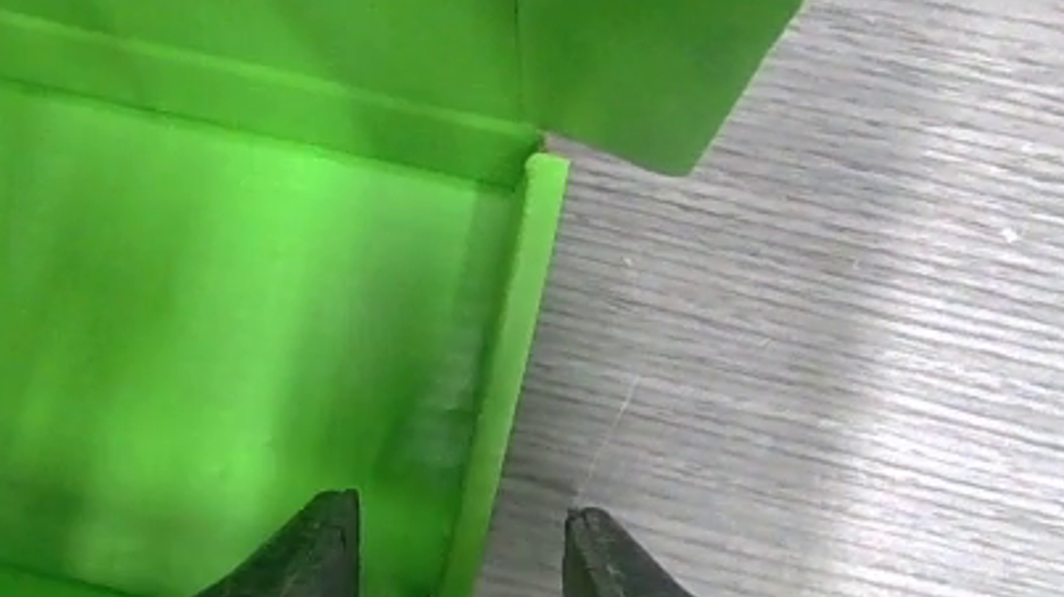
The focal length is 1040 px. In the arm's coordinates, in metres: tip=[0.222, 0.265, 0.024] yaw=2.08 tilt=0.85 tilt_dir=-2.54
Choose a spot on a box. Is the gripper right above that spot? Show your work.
Box: pixel (170, 80)
Spot straight below the gripper: (457, 527)
Error right in the picture ≈ -0.038 m
Error up in the picture ≈ 0.063 m
Picture right, in the arm's axes = (cos(yaw), sin(yaw)) = (cos(2.08), sin(2.08)) = (-0.487, 0.873)
Picture up, in the arm's axes = (-sin(yaw), cos(yaw)) = (-0.873, -0.487)
Move = error right × picture right + error up × picture up = -0.038 × (-0.487, 0.873) + 0.063 × (-0.873, -0.487) = (-0.036, -0.064) m
Goal = tip + move = (0.222, 0.265) + (-0.036, -0.064) = (0.186, 0.201) m
Length of the move = √((-0.036)² + (-0.064)²) = 0.073 m
Lined up (within 0.02 m)? 0.073 ≥ 0.02, so no
